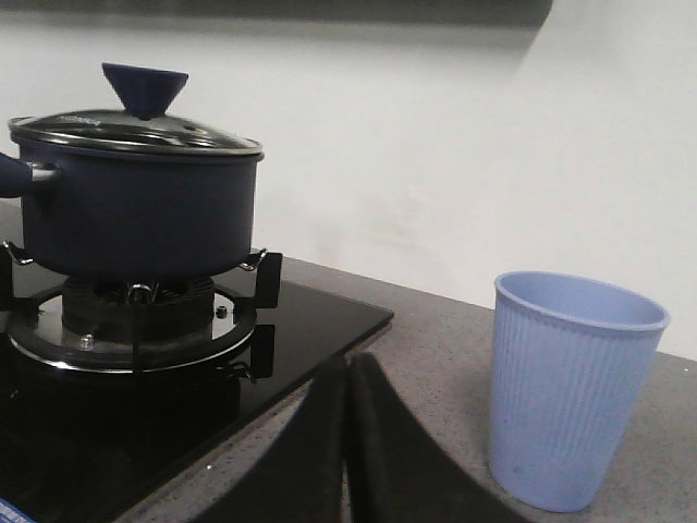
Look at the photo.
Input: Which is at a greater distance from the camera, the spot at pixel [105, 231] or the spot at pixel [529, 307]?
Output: The spot at pixel [105, 231]
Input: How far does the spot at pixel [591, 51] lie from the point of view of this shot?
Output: About 500 millimetres
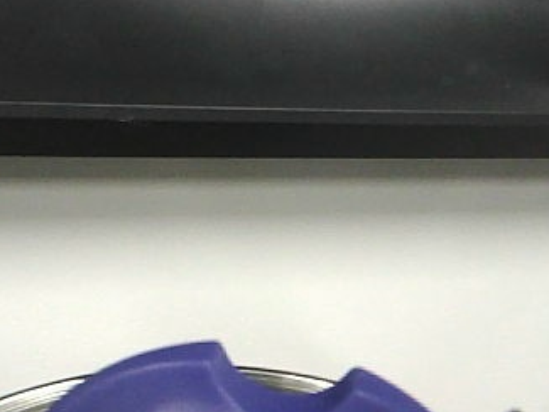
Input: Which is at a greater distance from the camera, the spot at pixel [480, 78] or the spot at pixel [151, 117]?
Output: The spot at pixel [480, 78]
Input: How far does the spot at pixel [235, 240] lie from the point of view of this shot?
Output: About 431 millimetres
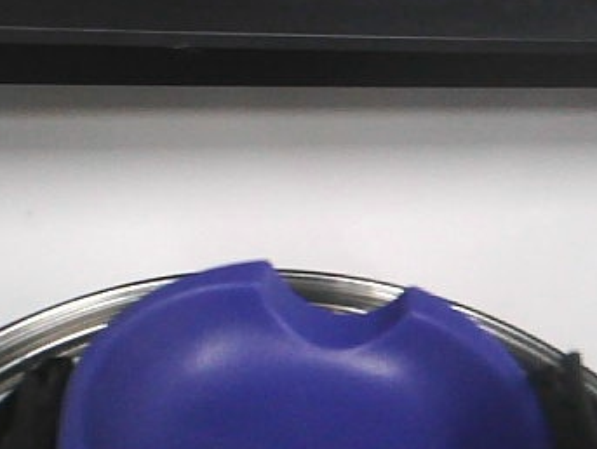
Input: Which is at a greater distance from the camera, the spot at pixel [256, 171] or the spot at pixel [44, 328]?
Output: The spot at pixel [256, 171]
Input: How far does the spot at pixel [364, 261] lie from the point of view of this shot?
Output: About 457 millimetres
